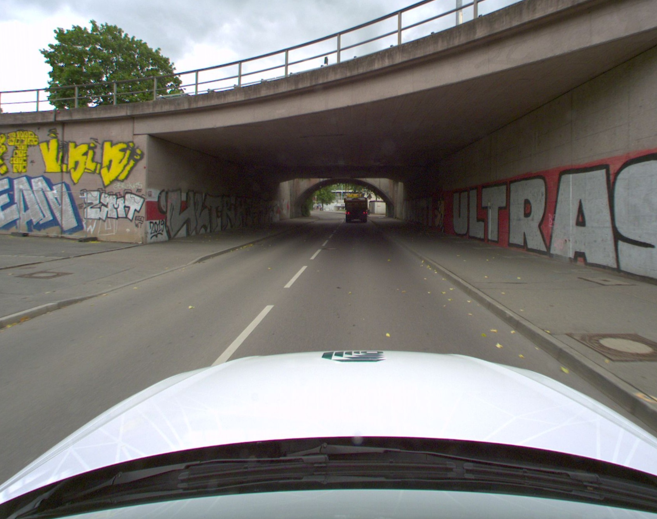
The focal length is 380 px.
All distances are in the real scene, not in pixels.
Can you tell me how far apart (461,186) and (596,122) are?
11.0 metres

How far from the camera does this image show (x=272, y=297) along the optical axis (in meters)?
7.09

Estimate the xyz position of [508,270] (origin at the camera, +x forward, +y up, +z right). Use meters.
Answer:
(8.74, -0.23, 4.26)

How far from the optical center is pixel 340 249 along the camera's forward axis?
49.8 feet

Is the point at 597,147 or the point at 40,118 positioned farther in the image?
the point at 40,118

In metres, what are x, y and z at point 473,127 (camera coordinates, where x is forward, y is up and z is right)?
(13.59, 4.96, 5.58)

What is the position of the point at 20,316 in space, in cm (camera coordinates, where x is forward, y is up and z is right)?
(590, -79, -448)

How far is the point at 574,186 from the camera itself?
9083 millimetres

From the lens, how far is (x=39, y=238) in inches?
640

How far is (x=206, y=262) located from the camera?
12044 millimetres

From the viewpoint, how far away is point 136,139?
1521cm

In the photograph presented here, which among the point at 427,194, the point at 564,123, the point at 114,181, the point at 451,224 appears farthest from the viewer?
the point at 427,194

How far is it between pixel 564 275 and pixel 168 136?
15097mm

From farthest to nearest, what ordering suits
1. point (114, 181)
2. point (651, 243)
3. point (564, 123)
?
point (114, 181), point (564, 123), point (651, 243)

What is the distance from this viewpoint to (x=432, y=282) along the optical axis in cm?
805

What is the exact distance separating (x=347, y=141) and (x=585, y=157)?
1012 centimetres

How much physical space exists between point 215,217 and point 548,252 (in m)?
18.3

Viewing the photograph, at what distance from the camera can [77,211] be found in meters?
16.5

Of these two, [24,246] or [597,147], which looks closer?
[597,147]

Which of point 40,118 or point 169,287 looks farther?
point 40,118

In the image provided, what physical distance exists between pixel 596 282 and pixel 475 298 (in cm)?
272

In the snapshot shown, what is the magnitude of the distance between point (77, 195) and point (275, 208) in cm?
2439

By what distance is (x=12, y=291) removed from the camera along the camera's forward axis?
752cm
